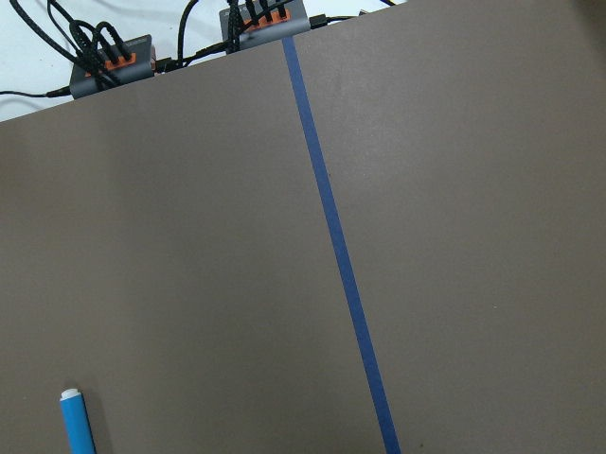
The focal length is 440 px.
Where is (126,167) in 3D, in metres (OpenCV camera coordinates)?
(-0.151, -0.049, 0.373)

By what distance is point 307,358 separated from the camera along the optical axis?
33.3 cm

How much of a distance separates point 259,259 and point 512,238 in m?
0.196

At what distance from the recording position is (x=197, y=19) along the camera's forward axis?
1.638ft

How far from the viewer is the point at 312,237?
348mm

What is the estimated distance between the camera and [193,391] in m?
0.337

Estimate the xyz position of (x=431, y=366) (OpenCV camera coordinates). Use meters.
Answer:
(0.095, 0.105, 0.324)

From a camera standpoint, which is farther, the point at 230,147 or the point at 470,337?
the point at 230,147

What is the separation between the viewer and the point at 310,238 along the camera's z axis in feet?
1.142

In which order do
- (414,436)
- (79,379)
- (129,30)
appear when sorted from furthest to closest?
(129,30) > (79,379) > (414,436)

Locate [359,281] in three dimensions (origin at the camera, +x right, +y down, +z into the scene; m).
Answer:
(0.044, 0.043, 0.339)

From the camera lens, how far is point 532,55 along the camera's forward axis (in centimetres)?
35.5

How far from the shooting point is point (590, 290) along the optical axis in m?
0.321

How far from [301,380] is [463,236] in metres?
0.166

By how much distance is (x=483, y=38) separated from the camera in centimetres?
36.1

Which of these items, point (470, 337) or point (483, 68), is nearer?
point (470, 337)

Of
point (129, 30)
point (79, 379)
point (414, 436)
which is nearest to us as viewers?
point (414, 436)

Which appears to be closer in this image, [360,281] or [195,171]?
[360,281]

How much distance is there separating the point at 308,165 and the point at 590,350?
0.251 m

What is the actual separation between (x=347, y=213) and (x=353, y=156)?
4.7 cm

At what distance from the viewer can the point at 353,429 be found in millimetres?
322

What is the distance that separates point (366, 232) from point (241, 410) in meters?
0.167

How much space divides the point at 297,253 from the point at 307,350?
2.94 inches
